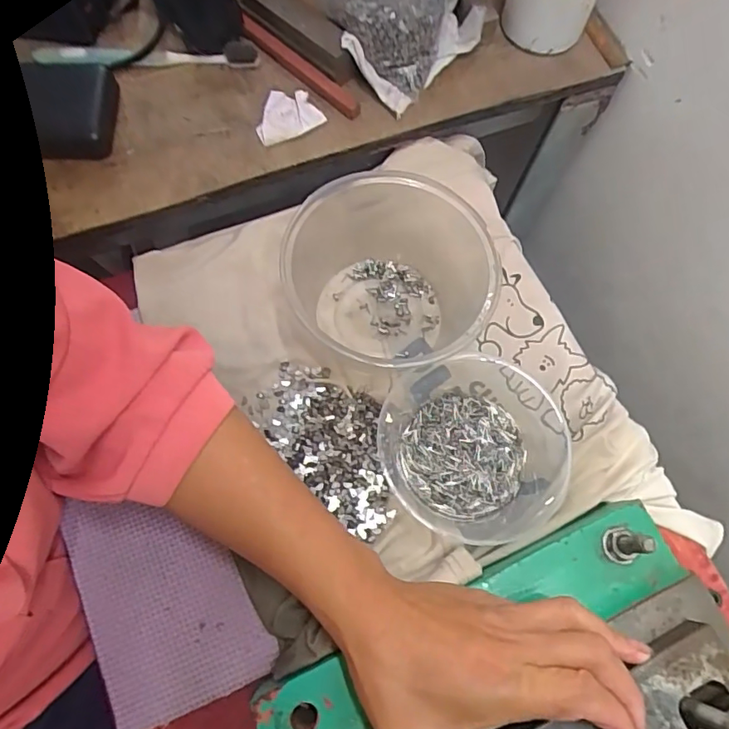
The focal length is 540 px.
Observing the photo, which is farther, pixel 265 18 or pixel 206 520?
pixel 265 18

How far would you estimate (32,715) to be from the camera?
38.9 cm

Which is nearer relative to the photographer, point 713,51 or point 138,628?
point 138,628

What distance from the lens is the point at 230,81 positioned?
1.453ft

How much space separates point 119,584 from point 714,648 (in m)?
0.35

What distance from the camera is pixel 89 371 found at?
0.909 feet

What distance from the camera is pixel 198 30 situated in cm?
45.6

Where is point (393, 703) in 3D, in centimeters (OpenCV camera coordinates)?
(1.3, 15.4, 24.4)

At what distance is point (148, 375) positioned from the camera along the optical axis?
11.53 inches

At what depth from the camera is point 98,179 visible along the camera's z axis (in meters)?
0.41

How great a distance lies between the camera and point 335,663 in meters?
0.30

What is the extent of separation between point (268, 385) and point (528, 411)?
195 millimetres

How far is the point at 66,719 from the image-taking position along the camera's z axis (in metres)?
0.40

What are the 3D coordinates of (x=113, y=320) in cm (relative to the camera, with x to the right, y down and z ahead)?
(-13.7, -2.4, 29.4)

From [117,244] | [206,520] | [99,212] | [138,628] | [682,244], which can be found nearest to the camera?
[206,520]

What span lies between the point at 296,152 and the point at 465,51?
0.580ft

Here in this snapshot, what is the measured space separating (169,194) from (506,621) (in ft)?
1.22

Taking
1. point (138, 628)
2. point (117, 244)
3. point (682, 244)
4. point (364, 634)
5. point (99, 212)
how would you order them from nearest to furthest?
point (364, 634), point (138, 628), point (99, 212), point (117, 244), point (682, 244)

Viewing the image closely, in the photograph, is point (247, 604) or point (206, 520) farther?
point (247, 604)

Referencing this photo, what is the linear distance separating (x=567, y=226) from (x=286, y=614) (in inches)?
21.07

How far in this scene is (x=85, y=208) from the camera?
0.41 m

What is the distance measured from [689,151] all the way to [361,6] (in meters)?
0.34

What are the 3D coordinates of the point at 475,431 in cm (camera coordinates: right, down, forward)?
(7.9, 4.7, 38.0)
